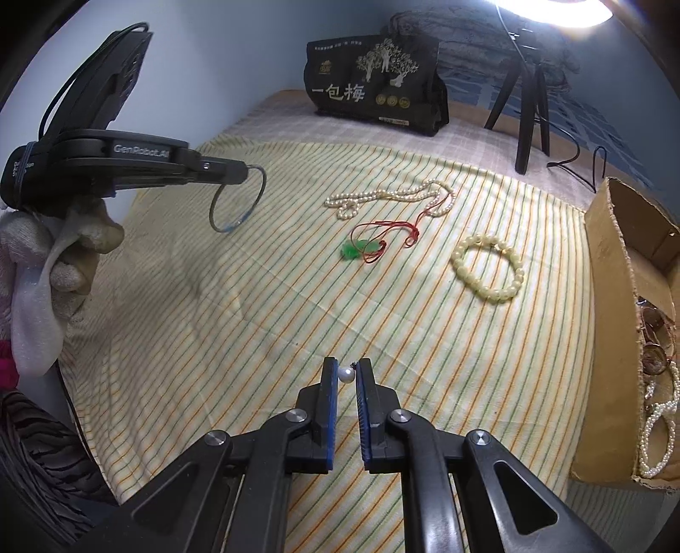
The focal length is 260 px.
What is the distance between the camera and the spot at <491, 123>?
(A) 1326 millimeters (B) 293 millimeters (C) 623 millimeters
B
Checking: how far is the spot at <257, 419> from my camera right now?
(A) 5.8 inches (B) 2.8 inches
A
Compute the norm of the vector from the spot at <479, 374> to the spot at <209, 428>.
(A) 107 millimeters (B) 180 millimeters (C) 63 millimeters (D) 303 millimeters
B
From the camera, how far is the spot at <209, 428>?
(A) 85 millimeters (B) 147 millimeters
B
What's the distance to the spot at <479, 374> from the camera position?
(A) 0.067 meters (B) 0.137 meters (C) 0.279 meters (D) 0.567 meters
B
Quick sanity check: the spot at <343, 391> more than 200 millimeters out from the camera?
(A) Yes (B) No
B
